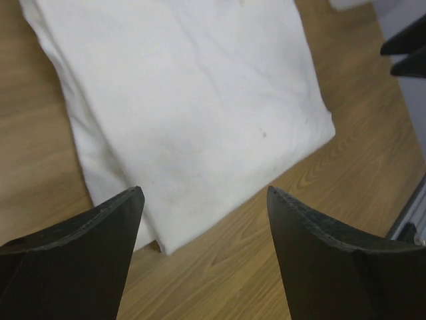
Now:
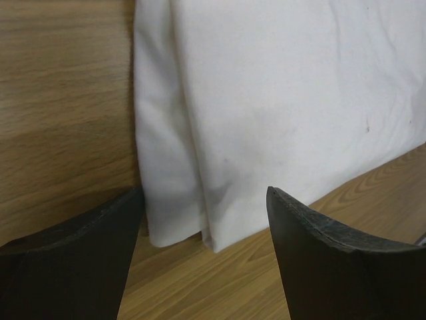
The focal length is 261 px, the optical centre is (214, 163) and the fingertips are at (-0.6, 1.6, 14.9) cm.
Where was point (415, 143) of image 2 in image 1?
[322, 136]
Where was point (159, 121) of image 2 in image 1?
[97, 166]
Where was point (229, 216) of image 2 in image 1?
[170, 224]
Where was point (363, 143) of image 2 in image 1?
[265, 146]
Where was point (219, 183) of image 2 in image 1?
[152, 198]
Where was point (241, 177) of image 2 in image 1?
[171, 191]
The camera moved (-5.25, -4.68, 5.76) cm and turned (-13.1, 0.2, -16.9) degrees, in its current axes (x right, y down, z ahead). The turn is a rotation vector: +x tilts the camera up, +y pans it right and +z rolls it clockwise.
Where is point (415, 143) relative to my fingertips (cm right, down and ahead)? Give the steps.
Same point in image 1: (322, 136)
Lens distortion: small
Without the rotation = (322, 136) rotated by (13.1, -0.2, 16.9) degrees = (337, 109)
Parallax in x = 337 − 415 = -78 px
Pixels from centre = 337 − 214 = 123 px
Depth = (focal length × move right − pixels from centre × move ahead) / parallax = (261 × (-5.25) − 123 × 5.76) / (-78) = (-1370.25 − 708.48) / (-78) = -2078.73 / (-78) = 26.7 cm
Right of the camera ≈ 20.8 cm
Down from the camera ≈ -2.1 cm
From the fingertips = (right, down, depth) − fingertips = (20.8, -2.1, 26.7) − (-0.6, 1.6, 14.9) = (21.4, -3.7, 11.8) cm
Between the fingers? no
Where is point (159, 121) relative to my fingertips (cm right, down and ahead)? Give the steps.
Same point in image 1: (97, 166)
Lens distortion: small
Without the rotation = (97, 166) rotated by (13.1, -0.2, 16.9) degrees = (105, 70)
Parallax in x = 105 − 159 = -54 px
Pixels from centre = 105 − 214 = -109 px
Depth = (focal length × move right − pixels from centre × move ahead) / parallax = (261 × (-5.25) − (-109) × 5.76) / (-54) = (-1370.25 − (-627.84)) / (-54) = -742.41 / (-54) = 13.7 cm
Right of the camera = (x − centre x) × depth / focal length = (159 − 214) × 13.7 / 261 = -2.9 cm
Down from the camera = (y − centre y) × depth / focal length = (121 − 163) × 13.7 / 261 = -2.2 cm
From the fingertips = (right, down, depth) − fingertips = (-2.9, -2.2, 13.7) − (-0.6, 1.6, 14.9) = (-2.3, -3.8, -1.2) cm
Between the fingers? no
